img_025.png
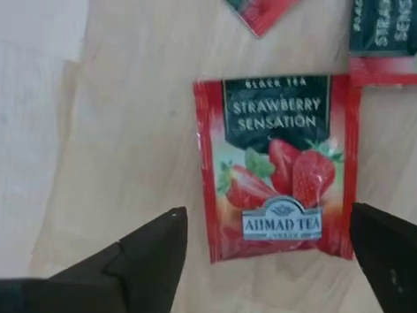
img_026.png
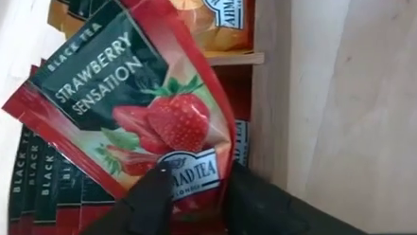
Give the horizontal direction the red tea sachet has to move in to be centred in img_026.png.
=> right
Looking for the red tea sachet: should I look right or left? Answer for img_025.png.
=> right
